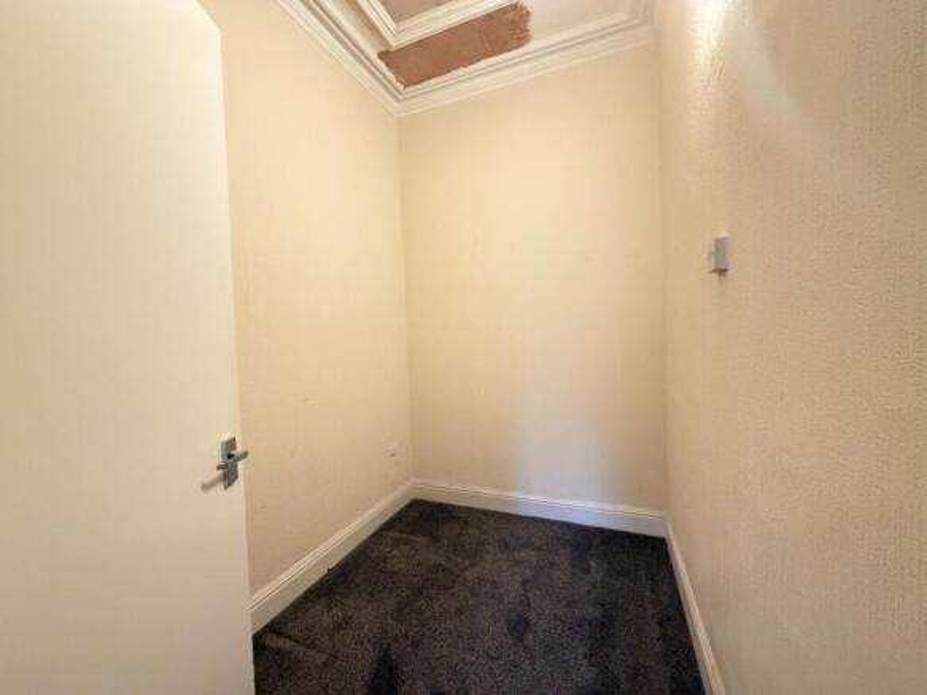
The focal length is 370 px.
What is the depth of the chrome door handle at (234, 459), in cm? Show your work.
Edges: (234, 436), (226, 489)
Physical span ≈ 11.8 cm
Span in pixels = sqrt((234 - 226)^2 + (489 - 436)^2) = 54 px
Depth = focal length * physical span / span in pixels = 370 * 11.8 / 54 = 80.9 cm
